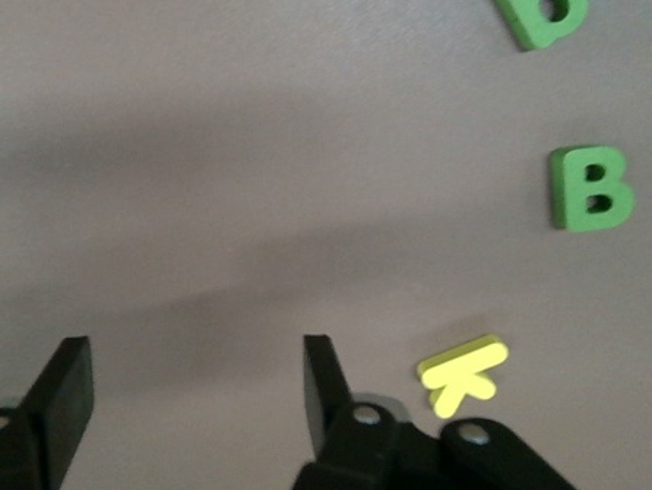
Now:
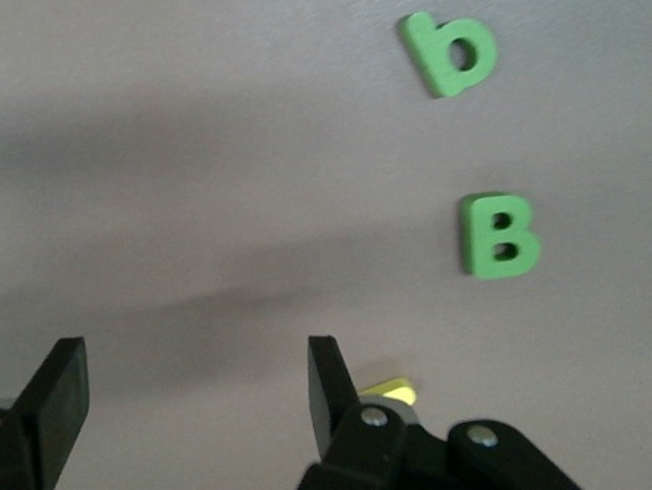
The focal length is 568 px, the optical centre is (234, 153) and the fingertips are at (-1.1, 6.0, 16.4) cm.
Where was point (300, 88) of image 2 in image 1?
[387, 46]
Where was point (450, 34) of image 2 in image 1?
out of view
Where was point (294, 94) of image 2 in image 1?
[381, 52]
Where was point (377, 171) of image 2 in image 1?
[466, 128]
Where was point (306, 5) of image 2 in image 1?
out of view
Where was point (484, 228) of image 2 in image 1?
[576, 181]
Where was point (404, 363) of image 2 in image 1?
[494, 319]
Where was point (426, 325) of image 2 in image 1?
[516, 281]
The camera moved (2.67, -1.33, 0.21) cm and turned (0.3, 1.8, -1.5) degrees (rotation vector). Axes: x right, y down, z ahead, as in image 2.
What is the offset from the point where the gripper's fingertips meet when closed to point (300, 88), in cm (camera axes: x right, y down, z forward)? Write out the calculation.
Same point in image 1: (387, 46)
Lens distortion: small
With the camera's turn undone = (387, 46) rotated by (-0.3, -1.8, 1.5) degrees = (371, 54)
Shift in x = 371 - 300 = 71 px
Pixels from centre = 371 - 234 = 137 px
Depth = (focal length · move right - pixels from centre · move ahead) / shift = (568 · 2.67 - 137 · 0.21) / 71 = (1516.56 - 28.77) / 71 = 1487.79 / 71 = 21.0 cm
Right of the camera = (x - centre x) · depth / focal length = (300 - 234) · 21.0 / 568 = 2.4 cm
Down from the camera = (y - centre y) · depth / focal length = (88 - 153) · 21.0 / 568 = -2.4 cm
Offset = (right, down, depth) - fingertips = (2.4, -2.4, 21.0) - (-1.1, 6.0, 16.4) = (3.5, -8.4, 4.6) cm
Would the fingertips close on that exact spot? no
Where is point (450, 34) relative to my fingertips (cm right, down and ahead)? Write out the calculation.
Same point in image 1: out of view, so can't triangulate
Depth by eye ≈ 19.6 cm
Right of the camera = (x - centre x) · depth / focal length = (450 - 234) · 19.6 / 568 = 7.5 cm
Down from the camera = (y - centre y) · depth / focal length = (34 - 153) · 19.6 / 568 = -4.1 cm
Offset = (right, down, depth) - fingertips = (7.5, -4.1, 19.6) - (-1.1, 6.0, 16.4) = (8.6, -10.1, 3.2) cm
Would the fingertips close on that exact spot? no
